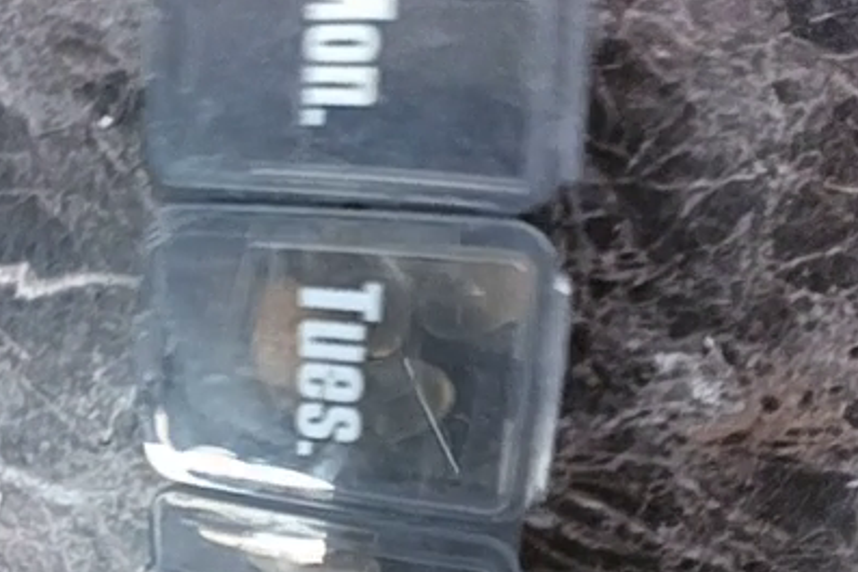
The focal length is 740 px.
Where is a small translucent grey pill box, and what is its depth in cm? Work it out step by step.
Pixel: (336, 361)
Edge pixels: (334, 505), (363, 215)
Size in the image = sqrt((363 - 334)**2 + (505 - 215)**2) = 291 px
True size ~ 3.1 cm
Distance = focal length * true size / size in the image = 740 * 3.1 / 291 = 7.9 cm
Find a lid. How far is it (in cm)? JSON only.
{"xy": [364, 44], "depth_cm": 7.3}
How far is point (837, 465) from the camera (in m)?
0.073
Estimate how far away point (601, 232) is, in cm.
7.7
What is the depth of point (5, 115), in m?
0.097
